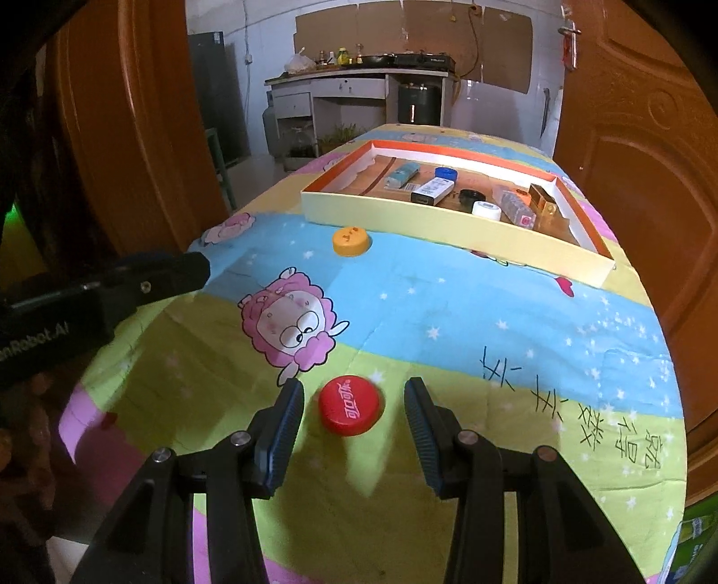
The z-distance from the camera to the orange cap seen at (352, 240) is 21.3 centimeters.
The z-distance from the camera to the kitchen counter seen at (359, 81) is 116.8 centimeters.
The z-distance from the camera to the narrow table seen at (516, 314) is 16.9 centimeters.
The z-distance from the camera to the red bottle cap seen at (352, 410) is 12.2 centimeters.
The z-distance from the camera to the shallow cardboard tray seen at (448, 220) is 20.4 centimeters.
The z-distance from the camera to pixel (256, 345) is 16.4 centimeters.
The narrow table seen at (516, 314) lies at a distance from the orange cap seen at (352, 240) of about 13.6 centimeters.
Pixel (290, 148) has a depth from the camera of 179.5 centimeters.
